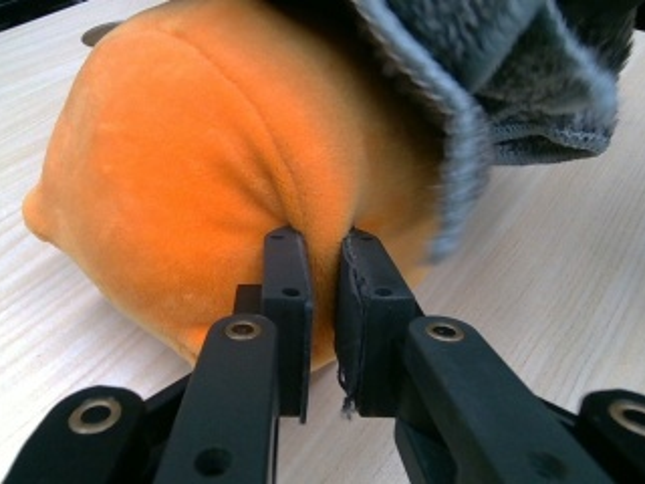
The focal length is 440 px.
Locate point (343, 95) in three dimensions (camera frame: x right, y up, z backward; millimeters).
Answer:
(5, 38, -115)

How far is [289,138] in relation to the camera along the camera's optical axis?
9.3 cm

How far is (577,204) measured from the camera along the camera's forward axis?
22.1 cm

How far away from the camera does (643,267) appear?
19.7cm

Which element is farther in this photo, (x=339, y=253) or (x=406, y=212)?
(x=406, y=212)

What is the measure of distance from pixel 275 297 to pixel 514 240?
158 millimetres

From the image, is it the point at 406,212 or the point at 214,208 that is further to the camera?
the point at 406,212

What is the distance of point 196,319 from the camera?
0.348 ft

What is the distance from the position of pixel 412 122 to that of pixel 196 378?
0.318ft

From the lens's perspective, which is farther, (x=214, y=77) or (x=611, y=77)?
(x=611, y=77)

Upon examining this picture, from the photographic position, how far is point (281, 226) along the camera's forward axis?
0.10 metres

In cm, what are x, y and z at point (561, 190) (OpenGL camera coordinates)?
(11.7, 2.5, -22.8)

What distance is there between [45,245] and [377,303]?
18.0 centimetres

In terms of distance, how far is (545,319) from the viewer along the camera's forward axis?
17.8 cm

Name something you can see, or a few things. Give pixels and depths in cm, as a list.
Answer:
- orange plush [186,172]: 9.7 cm
- grey cloth [498,61]: 11.8 cm

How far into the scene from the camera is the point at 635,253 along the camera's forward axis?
202 mm

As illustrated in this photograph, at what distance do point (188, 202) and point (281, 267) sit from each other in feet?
0.10

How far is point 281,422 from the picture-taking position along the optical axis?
0.479 feet
